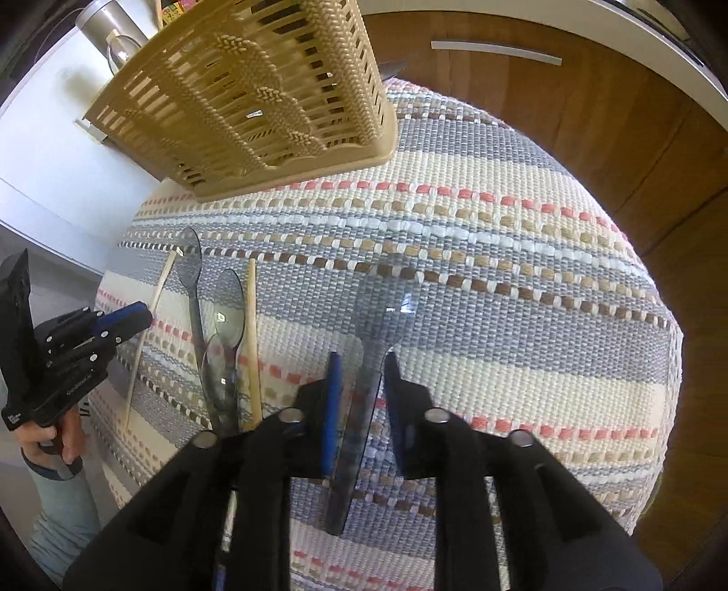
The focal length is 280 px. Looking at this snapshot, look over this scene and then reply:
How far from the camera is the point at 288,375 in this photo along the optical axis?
154 mm

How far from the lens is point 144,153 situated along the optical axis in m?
0.143

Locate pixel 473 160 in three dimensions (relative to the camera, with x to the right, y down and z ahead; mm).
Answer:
(71, -87, 156)

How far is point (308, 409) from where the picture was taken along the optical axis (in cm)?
8.2

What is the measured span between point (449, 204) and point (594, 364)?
0.126 metres

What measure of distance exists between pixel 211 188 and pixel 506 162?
0.225m

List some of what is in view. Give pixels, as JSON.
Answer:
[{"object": "light blue-grey sleeve", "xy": [68, 513]}]

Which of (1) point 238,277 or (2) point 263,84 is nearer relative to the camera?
(2) point 263,84

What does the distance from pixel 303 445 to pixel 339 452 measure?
0.081 m

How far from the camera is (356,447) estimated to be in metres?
0.134

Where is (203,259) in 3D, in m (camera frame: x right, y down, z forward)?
(-0.128, -0.029, 0.196)

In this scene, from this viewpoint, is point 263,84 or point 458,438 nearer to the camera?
point 458,438

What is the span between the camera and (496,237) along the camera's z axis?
0.141m

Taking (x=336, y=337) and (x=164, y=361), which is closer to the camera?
(x=336, y=337)

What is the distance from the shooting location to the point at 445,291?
14.2cm

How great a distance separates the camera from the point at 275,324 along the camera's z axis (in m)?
0.164

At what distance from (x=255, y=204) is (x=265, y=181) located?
0.063 feet

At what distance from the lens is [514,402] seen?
0.391ft
